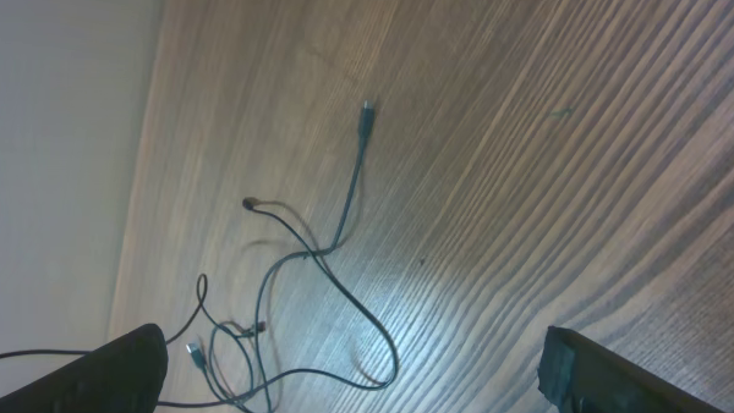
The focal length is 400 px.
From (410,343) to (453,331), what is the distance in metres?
0.047

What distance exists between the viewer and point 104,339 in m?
0.838

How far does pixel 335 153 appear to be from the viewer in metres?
0.385

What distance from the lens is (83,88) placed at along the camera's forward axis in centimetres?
54.7

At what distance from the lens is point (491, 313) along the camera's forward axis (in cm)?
30.7

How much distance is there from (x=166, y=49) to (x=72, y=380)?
1.973ft

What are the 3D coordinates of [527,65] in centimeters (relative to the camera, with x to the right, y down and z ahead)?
(11.0, -9.7, 27.2)

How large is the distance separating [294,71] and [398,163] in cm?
15.8

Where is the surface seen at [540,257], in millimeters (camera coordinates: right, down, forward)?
(122, 36, 282)

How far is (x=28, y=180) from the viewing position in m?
0.562

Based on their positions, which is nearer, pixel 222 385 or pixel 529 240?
pixel 529 240

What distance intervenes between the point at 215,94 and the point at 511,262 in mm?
403

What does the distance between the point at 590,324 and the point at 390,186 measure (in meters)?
0.181

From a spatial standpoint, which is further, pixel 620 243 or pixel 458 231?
pixel 458 231

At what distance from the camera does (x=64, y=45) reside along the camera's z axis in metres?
0.502

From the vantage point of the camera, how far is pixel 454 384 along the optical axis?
334 mm

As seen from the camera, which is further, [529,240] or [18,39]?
[18,39]

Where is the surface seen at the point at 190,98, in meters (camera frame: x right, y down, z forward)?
(-0.241, -0.147, 0.531)

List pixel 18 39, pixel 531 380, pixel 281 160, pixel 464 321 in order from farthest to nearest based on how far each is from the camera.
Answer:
pixel 18 39
pixel 281 160
pixel 464 321
pixel 531 380

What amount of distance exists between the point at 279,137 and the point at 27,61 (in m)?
0.354

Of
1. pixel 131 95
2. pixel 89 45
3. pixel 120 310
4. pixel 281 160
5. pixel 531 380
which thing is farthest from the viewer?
pixel 120 310

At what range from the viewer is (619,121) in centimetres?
24.5

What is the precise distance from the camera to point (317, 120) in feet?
1.296
